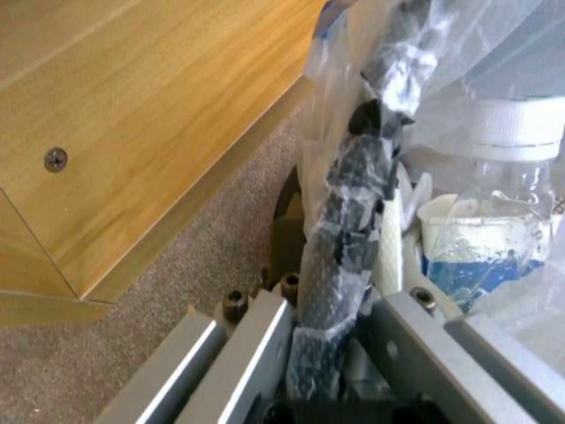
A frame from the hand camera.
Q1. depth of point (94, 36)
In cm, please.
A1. 23.7 cm.

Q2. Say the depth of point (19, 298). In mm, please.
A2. 135 mm.

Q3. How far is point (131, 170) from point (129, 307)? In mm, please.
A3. 122 mm.

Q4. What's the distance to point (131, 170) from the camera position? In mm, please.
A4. 223 mm.

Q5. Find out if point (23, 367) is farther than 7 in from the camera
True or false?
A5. True.

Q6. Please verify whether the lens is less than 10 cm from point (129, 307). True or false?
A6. False.

